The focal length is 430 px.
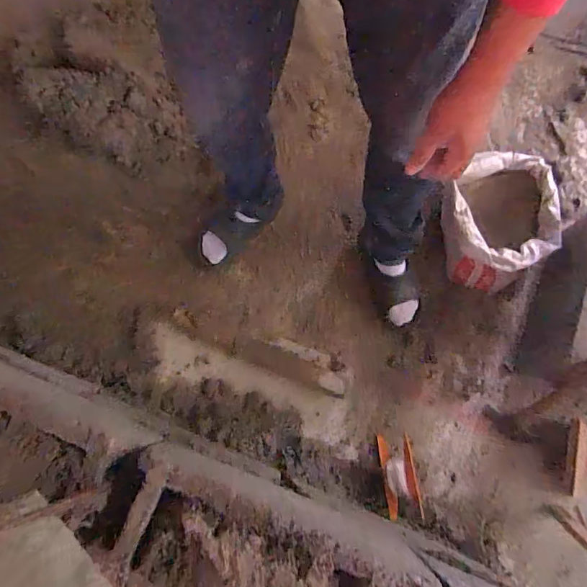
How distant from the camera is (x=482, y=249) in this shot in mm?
961

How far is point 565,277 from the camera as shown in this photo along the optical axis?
0.995 m

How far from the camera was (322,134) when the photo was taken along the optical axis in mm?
1222

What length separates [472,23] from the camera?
18.74 inches

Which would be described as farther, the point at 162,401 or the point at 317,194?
the point at 317,194

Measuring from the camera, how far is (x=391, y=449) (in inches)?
37.90

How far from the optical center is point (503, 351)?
1060mm

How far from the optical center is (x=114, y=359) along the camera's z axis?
99.2cm

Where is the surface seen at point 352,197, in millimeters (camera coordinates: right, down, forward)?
(163, -266, 1177)

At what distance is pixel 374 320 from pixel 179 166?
677 mm

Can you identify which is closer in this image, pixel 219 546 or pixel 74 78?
pixel 219 546

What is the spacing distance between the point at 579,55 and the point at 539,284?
0.833m

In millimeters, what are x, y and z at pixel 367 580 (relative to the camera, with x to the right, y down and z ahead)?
(85, 330, 509)

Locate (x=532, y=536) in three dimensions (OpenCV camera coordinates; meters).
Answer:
(0.504, 0.511, 0.945)

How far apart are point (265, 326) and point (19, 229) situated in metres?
0.668

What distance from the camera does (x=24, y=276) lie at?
1.030 meters

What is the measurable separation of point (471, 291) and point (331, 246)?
1.177 feet

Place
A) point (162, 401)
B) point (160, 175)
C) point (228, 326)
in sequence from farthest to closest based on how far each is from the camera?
point (160, 175)
point (228, 326)
point (162, 401)

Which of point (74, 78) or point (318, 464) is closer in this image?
point (318, 464)

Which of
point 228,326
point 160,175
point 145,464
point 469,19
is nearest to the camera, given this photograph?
point 469,19

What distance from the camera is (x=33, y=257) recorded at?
1.050 meters

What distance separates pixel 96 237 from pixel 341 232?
64.9 centimetres

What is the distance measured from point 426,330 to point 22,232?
40.69 inches
